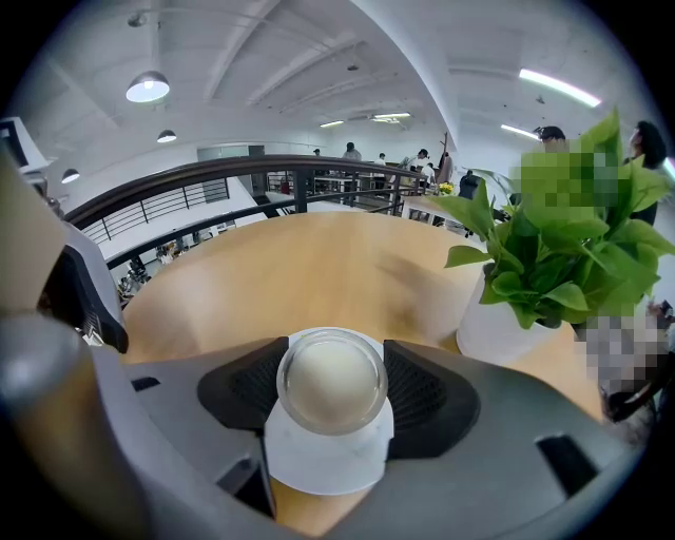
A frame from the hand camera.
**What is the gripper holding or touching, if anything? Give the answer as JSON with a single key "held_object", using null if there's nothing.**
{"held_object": "round clear-rimmed cup with pale cream-coloured contents"}

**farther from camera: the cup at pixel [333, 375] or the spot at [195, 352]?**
spot at [195, 352]

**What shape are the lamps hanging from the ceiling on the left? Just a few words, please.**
Dome-shaped

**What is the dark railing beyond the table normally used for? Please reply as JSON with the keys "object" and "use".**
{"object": "dark railing", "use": "keeping people from falling over the edge"}

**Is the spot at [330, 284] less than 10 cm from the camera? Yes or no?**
No.

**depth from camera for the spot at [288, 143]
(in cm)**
485.9

